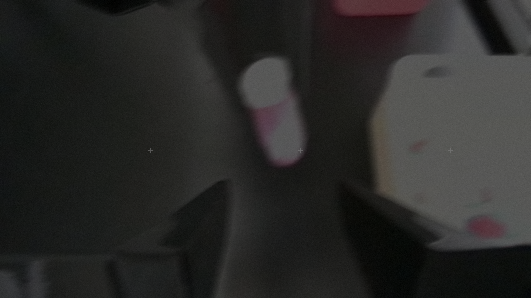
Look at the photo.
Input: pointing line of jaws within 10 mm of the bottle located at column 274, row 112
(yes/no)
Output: No
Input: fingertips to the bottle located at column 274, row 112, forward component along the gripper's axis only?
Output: About 26 mm along the axis.
